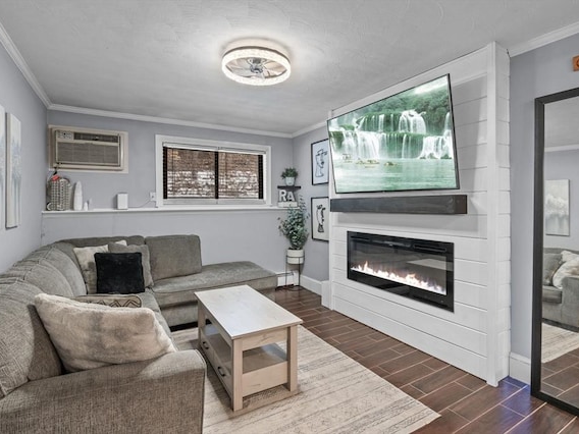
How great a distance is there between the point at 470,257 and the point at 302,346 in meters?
1.68

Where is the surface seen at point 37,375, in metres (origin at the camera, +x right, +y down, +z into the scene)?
(-0.97, 0.61, 1.24)

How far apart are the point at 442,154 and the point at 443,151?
3cm

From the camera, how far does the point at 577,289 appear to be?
6.70ft

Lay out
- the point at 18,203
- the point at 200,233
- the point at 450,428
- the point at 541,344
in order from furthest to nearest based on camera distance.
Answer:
the point at 200,233, the point at 18,203, the point at 541,344, the point at 450,428

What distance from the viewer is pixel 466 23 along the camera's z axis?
2.05m

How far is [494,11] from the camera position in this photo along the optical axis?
6.24ft

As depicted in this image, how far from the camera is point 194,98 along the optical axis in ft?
11.4

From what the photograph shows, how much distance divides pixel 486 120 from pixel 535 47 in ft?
1.88

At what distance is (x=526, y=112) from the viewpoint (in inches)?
88.9

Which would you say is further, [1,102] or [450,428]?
[1,102]

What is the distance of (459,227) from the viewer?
2557 mm

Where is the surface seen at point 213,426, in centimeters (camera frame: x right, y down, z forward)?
(-46, 127, 192)

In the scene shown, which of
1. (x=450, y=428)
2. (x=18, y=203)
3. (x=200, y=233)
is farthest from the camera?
(x=200, y=233)

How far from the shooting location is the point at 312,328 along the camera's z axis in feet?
11.2

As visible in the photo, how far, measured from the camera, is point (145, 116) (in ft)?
13.7

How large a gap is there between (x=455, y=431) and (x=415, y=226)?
1644mm

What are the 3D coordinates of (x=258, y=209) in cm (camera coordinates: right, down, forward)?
(-48, -12, 494)

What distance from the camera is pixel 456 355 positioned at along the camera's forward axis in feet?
8.39

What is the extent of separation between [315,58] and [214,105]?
1609mm

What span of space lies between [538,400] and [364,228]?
6.65 ft

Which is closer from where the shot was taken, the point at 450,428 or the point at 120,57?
the point at 450,428

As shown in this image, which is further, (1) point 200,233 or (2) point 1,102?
(1) point 200,233
